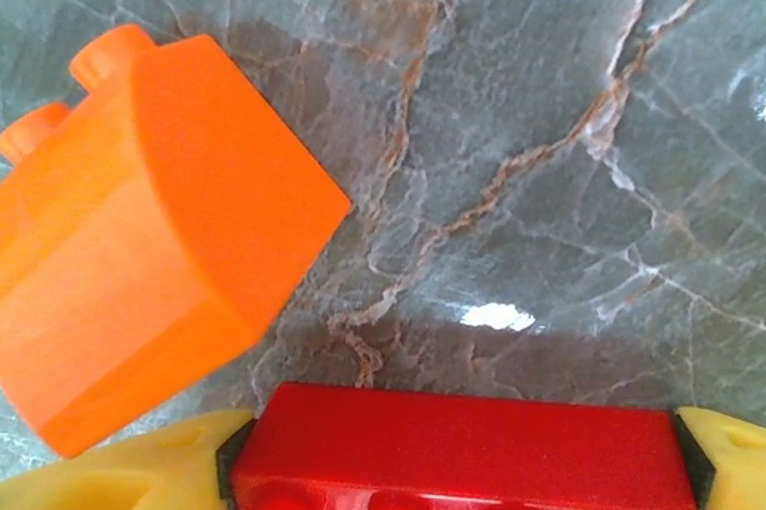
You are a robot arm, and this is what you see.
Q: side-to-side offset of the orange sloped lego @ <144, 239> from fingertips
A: 29mm to the left, roughly.
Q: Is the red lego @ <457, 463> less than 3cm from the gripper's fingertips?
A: Yes
